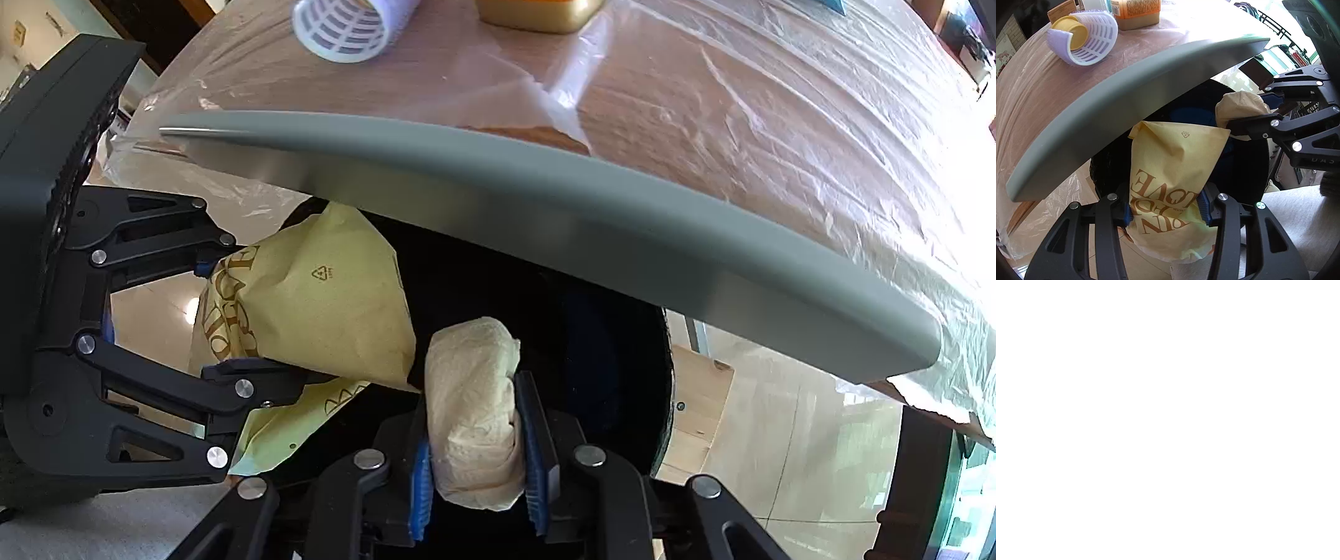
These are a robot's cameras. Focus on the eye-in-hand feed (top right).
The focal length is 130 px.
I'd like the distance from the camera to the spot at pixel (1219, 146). Somewhere near 3.5 inches.
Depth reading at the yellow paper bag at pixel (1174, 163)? 3.1 inches from the camera.
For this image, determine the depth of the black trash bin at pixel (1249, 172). Roughly 6.3 inches.
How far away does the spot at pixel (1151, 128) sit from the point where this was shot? The spot at pixel (1151, 128) sits about 3.3 inches away.
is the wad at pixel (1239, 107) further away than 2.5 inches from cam Yes.
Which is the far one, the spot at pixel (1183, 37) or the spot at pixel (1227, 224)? It's the spot at pixel (1183, 37).
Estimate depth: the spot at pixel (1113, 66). Looks like 2.6 inches.
